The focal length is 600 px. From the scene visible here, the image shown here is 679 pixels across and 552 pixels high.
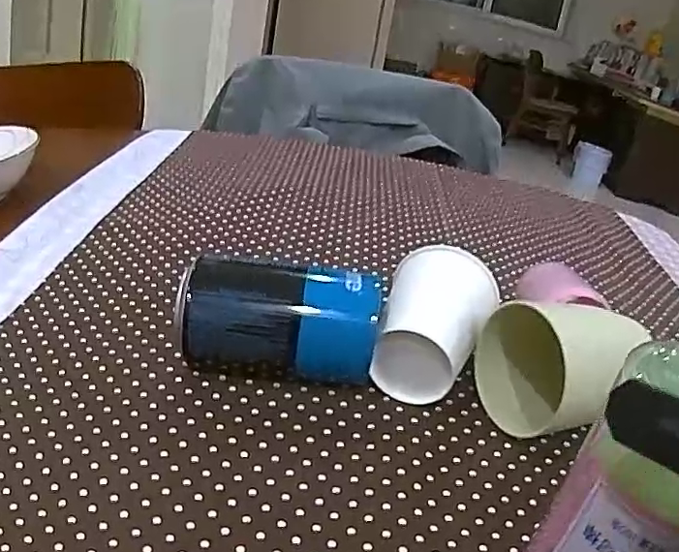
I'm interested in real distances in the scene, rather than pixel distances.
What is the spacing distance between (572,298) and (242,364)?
225mm

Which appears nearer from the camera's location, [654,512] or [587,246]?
[654,512]

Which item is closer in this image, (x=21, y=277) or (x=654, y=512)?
(x=654, y=512)

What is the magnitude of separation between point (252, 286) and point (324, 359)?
5.7 cm

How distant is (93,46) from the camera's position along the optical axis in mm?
2146

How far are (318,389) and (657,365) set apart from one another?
0.697 feet

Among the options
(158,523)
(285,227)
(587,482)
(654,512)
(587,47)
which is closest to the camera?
(654,512)

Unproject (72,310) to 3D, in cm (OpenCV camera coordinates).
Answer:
(-18.6, 1.7, 38.8)

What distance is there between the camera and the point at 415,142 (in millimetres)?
1004

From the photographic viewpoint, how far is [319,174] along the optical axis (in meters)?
0.688

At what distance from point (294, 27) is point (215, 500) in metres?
3.887

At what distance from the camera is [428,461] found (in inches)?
11.97

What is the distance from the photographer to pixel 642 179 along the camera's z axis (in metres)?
3.735

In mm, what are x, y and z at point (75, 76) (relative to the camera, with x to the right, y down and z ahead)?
(-451, -365, 928)

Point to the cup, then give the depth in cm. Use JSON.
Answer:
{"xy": [617, 526], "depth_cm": 16.7}

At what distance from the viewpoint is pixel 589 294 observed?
389mm

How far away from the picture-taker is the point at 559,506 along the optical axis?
0.651ft

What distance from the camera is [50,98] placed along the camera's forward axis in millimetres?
926
